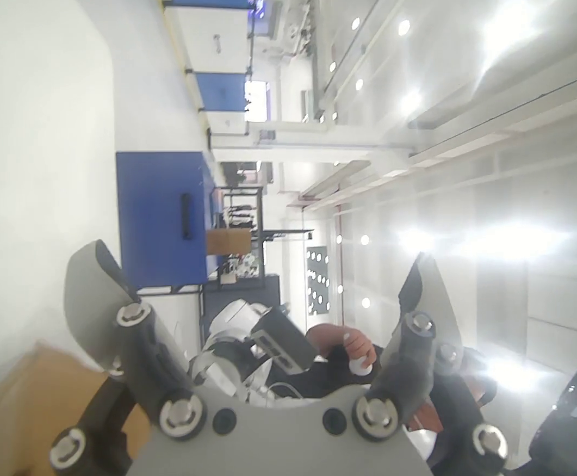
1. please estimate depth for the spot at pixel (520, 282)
4.044 m
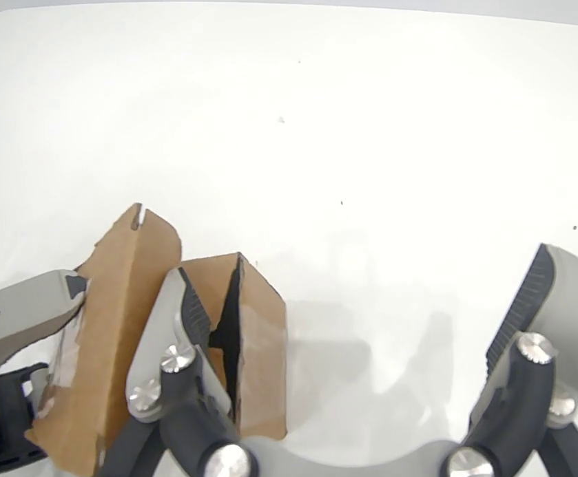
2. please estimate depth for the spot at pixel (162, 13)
0.432 m
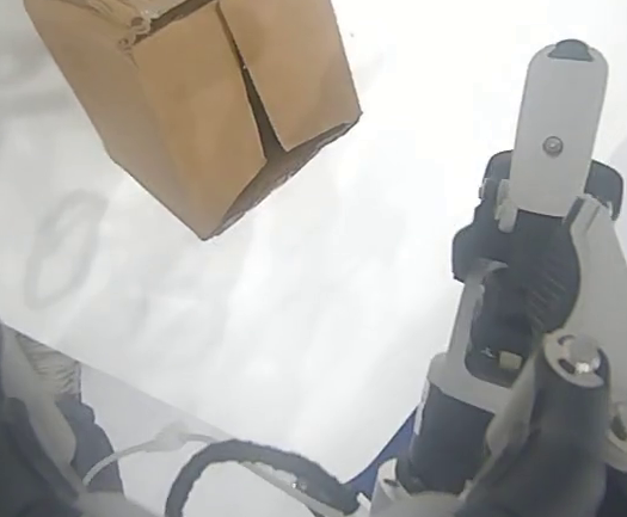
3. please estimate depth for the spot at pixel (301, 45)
0.189 m
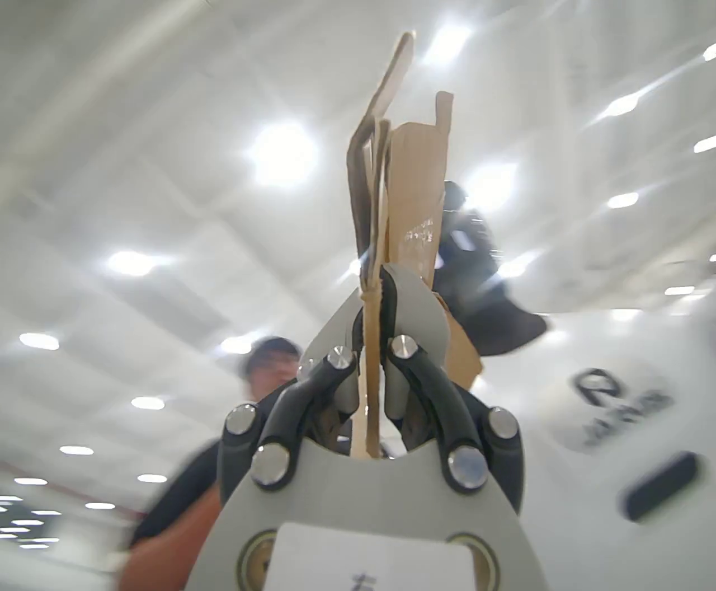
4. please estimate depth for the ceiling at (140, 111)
2.797 m
